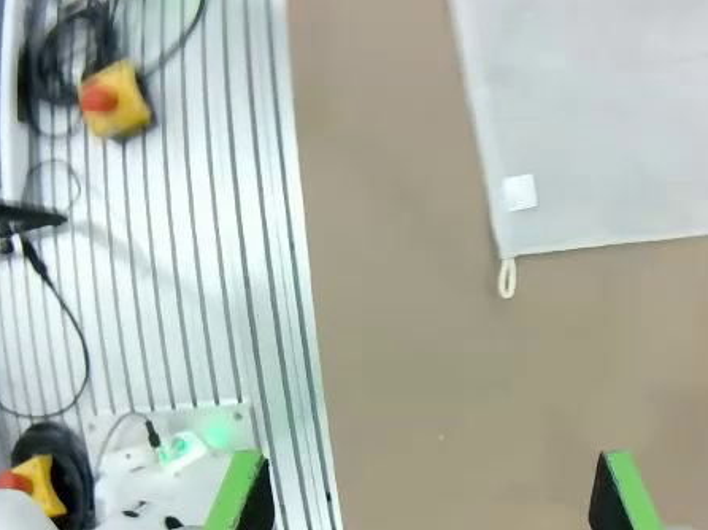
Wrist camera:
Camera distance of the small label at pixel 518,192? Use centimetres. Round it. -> 51
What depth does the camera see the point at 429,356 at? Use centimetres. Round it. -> 51
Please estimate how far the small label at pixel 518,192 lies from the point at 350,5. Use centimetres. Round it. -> 25
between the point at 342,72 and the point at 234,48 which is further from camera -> point at 234,48
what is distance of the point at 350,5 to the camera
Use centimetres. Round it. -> 54
